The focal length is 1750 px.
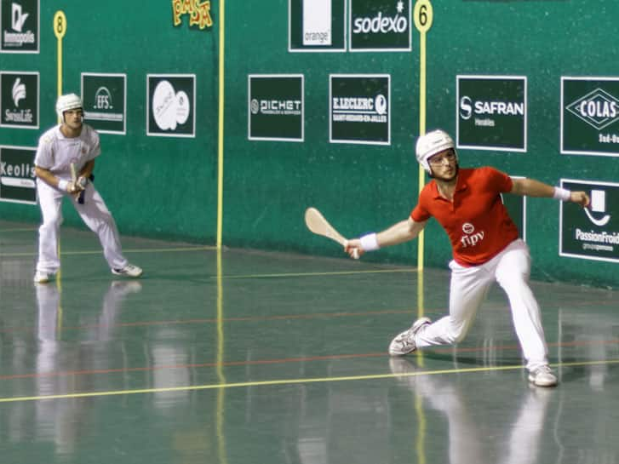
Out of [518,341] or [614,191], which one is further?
[614,191]

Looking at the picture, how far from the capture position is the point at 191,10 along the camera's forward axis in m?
18.7

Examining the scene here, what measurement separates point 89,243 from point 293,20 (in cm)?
352

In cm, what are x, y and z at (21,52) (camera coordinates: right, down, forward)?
(-351, -219, 2132)

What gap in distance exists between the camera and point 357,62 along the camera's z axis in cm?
1700

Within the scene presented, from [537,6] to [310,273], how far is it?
3.22 meters

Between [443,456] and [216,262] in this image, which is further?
[216,262]

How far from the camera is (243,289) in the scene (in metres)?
14.8

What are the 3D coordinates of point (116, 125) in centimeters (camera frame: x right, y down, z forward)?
(-220, -121, 1991)

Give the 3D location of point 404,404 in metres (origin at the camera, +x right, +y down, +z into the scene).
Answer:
(0.51, 0.92, 9.35)

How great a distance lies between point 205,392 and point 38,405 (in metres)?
0.96

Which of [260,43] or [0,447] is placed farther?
[260,43]

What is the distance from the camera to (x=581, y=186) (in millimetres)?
14891

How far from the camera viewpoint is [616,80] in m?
14.5

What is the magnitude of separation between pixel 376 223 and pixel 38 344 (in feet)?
19.3

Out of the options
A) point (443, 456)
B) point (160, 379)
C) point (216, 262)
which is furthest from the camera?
point (216, 262)

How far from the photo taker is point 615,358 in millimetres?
10991

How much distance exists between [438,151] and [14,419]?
2937 millimetres

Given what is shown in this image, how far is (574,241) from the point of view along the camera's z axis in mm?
15008

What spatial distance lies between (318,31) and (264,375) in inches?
298

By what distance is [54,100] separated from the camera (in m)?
20.8

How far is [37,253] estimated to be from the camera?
17818mm

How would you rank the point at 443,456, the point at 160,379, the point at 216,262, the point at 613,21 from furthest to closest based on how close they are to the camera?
the point at 216,262, the point at 613,21, the point at 160,379, the point at 443,456
